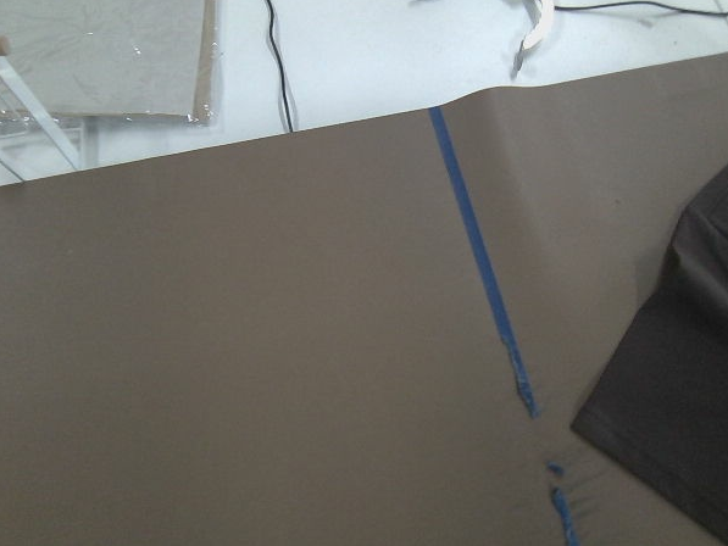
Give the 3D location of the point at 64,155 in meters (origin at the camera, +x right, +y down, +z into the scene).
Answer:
(-0.266, -0.104, 0.504)

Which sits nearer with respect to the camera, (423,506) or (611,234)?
(423,506)

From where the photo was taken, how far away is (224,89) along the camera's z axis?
1.934 feet

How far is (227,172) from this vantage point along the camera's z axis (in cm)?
44.4

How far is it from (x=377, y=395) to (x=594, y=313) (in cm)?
17.2

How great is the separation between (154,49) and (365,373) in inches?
16.38

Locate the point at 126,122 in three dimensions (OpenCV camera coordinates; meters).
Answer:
(-0.236, -0.149, 0.565)

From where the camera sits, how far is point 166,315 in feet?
1.330

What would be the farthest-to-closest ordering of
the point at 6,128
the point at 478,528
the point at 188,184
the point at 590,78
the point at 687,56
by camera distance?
the point at 687,56, the point at 6,128, the point at 590,78, the point at 188,184, the point at 478,528

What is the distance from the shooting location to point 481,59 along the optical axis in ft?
2.023

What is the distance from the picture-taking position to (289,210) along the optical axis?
1.429 ft

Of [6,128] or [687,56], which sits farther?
[687,56]

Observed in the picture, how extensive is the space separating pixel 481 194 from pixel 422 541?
0.838ft

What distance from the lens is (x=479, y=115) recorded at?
47.0 centimetres

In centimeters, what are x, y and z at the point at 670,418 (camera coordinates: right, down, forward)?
(21.5, 10.2, 39.5)

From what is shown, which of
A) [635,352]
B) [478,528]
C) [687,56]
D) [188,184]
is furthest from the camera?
[687,56]

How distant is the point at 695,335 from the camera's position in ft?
1.367

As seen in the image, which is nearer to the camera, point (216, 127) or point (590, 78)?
point (590, 78)

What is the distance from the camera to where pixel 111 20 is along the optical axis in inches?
23.46

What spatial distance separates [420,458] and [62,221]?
0.313 metres

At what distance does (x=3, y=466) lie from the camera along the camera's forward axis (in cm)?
36.7

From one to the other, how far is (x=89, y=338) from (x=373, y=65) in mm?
396

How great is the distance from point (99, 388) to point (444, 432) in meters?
0.237
